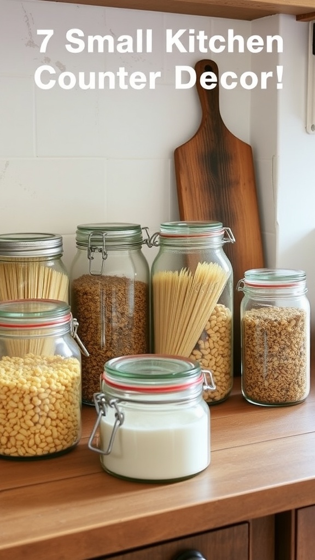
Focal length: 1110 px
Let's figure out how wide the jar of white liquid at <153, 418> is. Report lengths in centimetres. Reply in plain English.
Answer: 12 cm wide.
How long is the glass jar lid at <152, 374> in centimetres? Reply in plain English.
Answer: 10 cm.
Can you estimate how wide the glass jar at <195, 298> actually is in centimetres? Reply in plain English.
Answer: My estimate is 10 cm.
